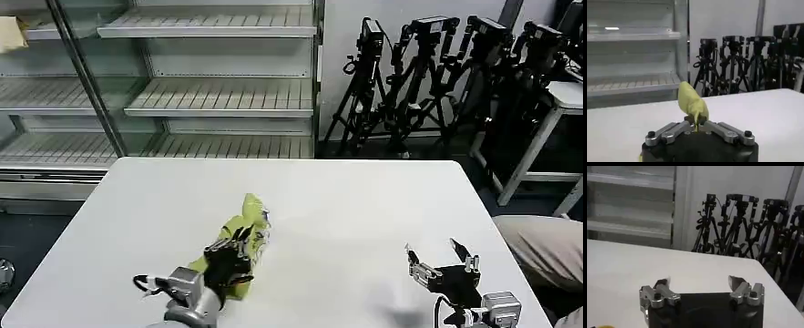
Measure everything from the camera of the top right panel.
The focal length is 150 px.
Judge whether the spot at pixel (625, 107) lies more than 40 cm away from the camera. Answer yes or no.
yes
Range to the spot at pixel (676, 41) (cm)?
Relative to the camera, the spot at pixel (676, 41) sits at a depth of 135.9 cm.
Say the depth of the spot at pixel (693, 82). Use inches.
Along the camera's viewing axis, the spot at pixel (693, 82) is 65.5 in out.
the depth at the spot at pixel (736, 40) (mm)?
The distance from the camera to the spot at pixel (736, 40) is 1329 mm.
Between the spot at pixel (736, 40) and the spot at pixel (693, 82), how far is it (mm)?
Straight-line distance, the spot at pixel (693, 82) to the spot at pixel (736, 40): 639 mm.
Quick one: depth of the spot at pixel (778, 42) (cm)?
The spot at pixel (778, 42) has a depth from the camera of 151.8 cm.
